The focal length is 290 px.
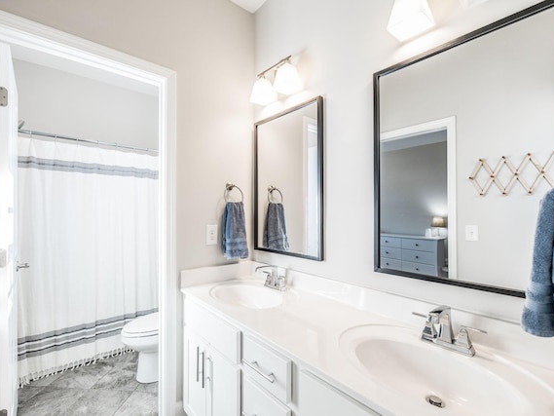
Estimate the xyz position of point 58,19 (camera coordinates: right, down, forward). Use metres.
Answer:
(-1.03, -0.88, 1.32)

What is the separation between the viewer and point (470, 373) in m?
0.87

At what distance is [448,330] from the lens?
3.22ft

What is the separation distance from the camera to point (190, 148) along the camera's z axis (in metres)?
1.74

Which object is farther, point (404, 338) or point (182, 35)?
point (182, 35)

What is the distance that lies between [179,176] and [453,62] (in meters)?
1.43

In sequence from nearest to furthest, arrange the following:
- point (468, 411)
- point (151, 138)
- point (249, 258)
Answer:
point (468, 411)
point (249, 258)
point (151, 138)

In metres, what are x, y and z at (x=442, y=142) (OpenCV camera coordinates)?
(0.63, -0.25, 1.10)

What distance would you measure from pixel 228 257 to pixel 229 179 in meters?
0.52

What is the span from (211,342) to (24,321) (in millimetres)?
1723

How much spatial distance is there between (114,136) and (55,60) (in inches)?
28.4

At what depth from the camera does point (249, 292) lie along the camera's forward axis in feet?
5.81

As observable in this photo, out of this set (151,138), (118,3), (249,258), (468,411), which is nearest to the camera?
(468,411)

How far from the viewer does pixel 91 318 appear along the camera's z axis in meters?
2.37

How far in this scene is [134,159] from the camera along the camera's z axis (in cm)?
265

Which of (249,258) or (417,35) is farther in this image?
(249,258)

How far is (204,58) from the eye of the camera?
182 centimetres

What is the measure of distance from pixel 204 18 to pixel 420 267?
1.89 meters

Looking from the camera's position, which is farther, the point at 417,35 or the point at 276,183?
the point at 276,183

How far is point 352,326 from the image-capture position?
1.13 m

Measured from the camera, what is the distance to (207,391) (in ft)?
4.58

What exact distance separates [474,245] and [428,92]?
2.03 feet

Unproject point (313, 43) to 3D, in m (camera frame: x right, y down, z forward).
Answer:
(0.20, -0.92, 1.61)
